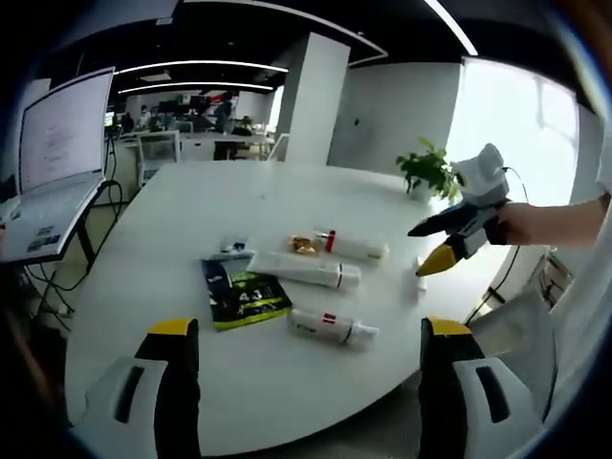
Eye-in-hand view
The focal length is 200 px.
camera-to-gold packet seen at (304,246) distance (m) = 0.422
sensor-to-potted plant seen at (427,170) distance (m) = 0.929
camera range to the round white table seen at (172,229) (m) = 0.382
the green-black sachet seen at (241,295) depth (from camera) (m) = 0.278
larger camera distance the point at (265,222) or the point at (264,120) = point at (264,120)
